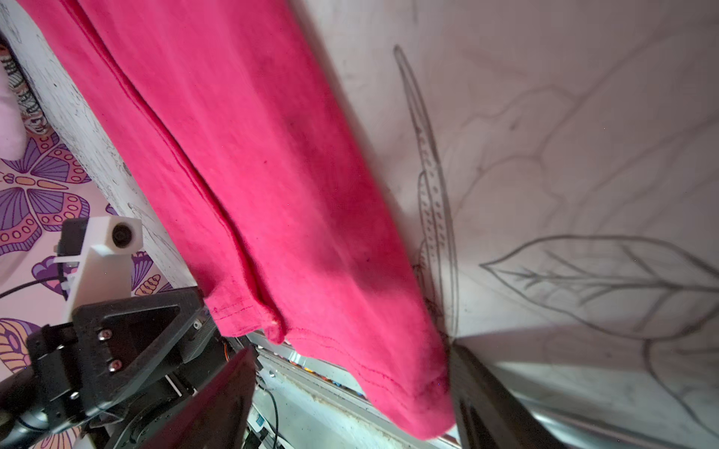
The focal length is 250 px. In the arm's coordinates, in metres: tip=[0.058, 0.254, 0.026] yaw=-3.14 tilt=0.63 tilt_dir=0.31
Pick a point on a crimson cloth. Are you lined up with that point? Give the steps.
Crimson cloth: pixel (200, 81)
Where the gripper would land if lowered vertically: (375, 333)
Error right in the picture ≈ -0.077 m
Error up in the picture ≈ 0.081 m
Picture right, in the arm's axes = (cos(yaw), sin(yaw)) = (cos(-3.14), sin(-3.14)) = (-1.000, -0.002)
Picture up, in the arm's axes = (-sin(yaw), cos(yaw)) = (0.002, -1.000)
Move = error right × picture right + error up × picture up = -0.077 × (-1.000, -0.002) + 0.081 × (0.002, -1.000) = (0.077, -0.081) m
Target = tip + move = (0.058, 0.254) + (0.077, -0.081) = (0.135, 0.173) m
Distance to move = √(0.077² + (-0.081)²) = 0.112 m
Lined up (within 0.02 m)? 0.112 ≥ 0.02, so no
